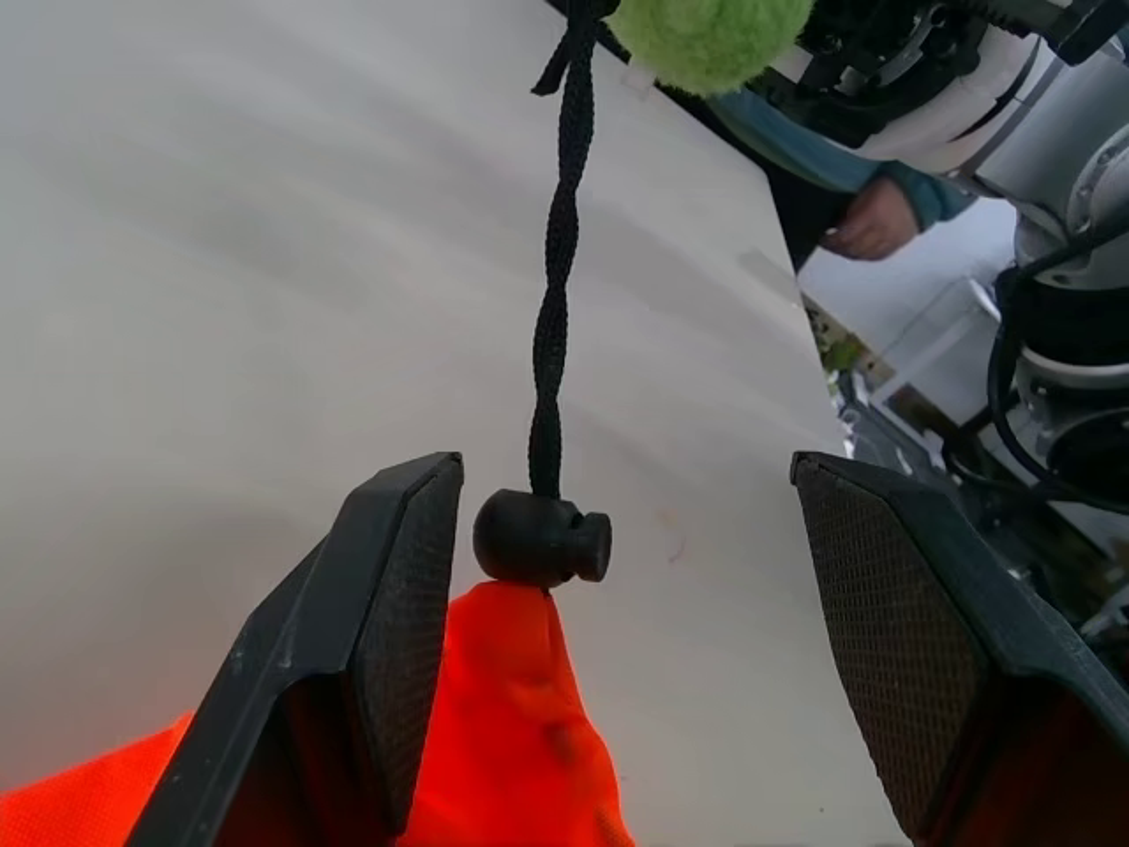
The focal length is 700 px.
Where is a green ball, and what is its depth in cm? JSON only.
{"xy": [702, 44], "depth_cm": 12.7}
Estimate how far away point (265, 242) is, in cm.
21.0
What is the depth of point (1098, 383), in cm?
28.3
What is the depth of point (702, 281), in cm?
40.5
